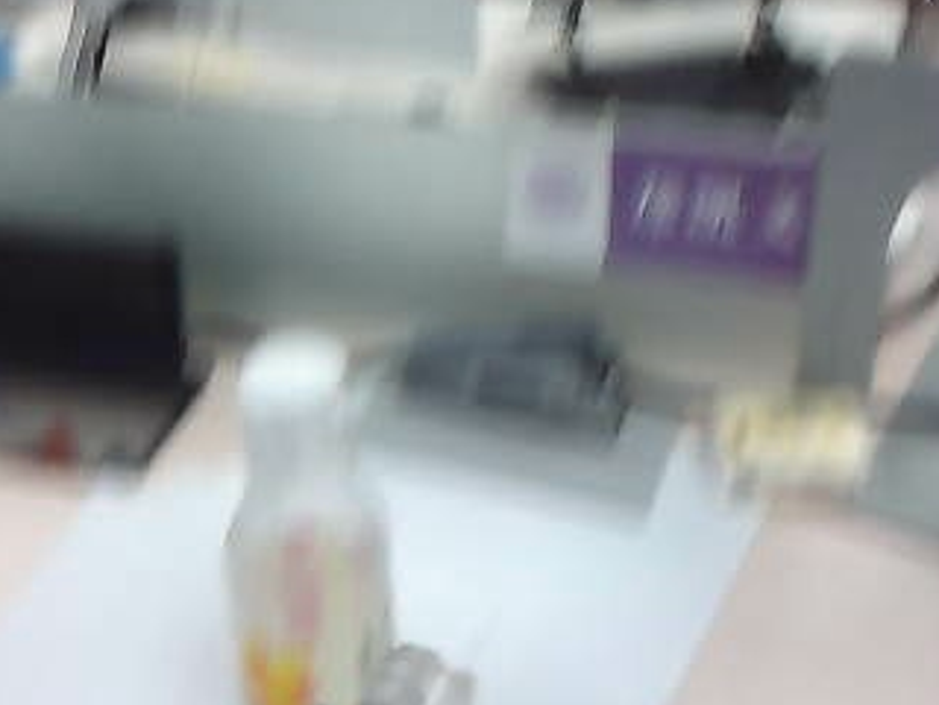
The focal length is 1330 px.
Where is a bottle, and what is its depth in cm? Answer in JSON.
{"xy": [309, 541], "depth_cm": 48.5}
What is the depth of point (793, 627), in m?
0.64
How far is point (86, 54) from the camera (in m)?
0.95
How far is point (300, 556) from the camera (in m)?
0.48
